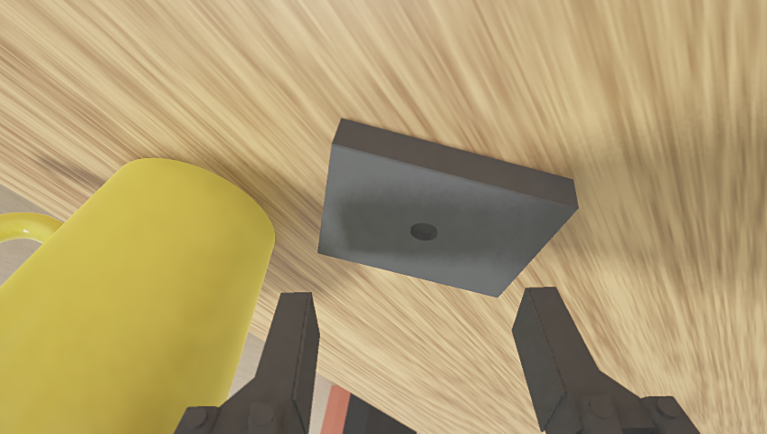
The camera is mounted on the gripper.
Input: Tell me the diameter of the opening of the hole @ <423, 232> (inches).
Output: 0.4
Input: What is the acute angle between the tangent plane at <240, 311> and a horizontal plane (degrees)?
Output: 86
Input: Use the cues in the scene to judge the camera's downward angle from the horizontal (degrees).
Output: 39
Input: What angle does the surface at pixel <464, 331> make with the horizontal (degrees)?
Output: 0
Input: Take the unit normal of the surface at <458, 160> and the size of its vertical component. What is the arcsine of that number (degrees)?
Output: 0
